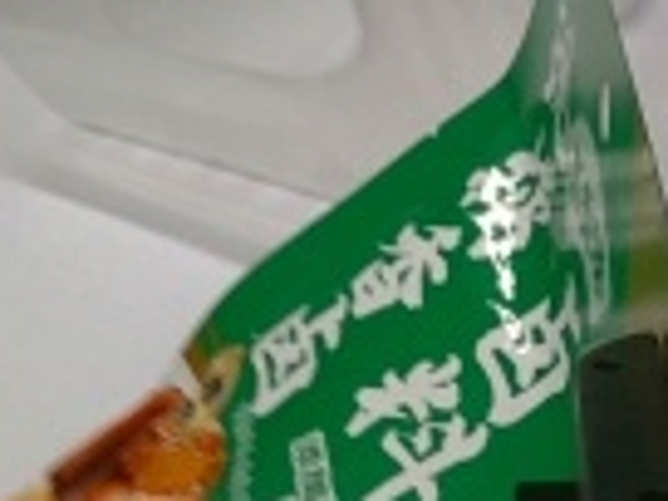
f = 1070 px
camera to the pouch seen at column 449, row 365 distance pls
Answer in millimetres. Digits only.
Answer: 173
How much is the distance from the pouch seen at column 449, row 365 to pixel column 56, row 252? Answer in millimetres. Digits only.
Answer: 235
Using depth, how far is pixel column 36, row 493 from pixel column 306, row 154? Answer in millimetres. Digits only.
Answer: 114
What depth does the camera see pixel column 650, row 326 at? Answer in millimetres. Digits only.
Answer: 107
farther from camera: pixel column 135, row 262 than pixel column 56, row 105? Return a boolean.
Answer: False
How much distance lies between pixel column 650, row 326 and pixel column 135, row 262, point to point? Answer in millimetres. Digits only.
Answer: 266
